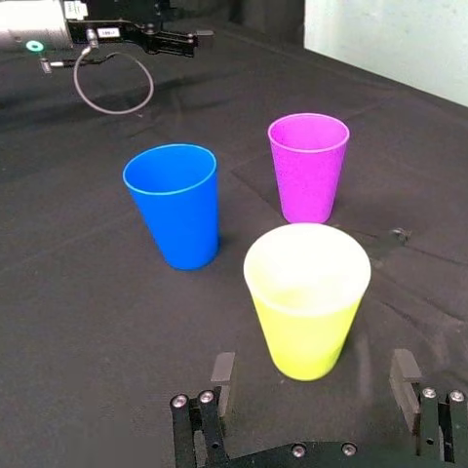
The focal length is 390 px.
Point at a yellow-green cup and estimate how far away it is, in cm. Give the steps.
Location: (306, 268)
Edges: (292, 225), (337, 360)
Size in pixels = sqrt((337 - 292)**2 + (360 - 225)**2) = 142 px
Actual size ~ 8.4 cm
Distance from the camera = focal length * actual size / size in pixels = 390 * 8.4 / 142 = 23.1 cm
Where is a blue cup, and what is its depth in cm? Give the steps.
Location: (170, 179)
Edges: (169, 144), (172, 266)
Size in pixels = sqrt((172 - 169)**2 + (266 - 144)**2) = 122 px
Actual size ~ 9.3 cm
Distance from the camera = focal length * actual size / size in pixels = 390 * 9.3 / 122 = 29.7 cm
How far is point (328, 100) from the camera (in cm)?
53.7
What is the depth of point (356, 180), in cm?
39.5
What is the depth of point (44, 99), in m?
0.55
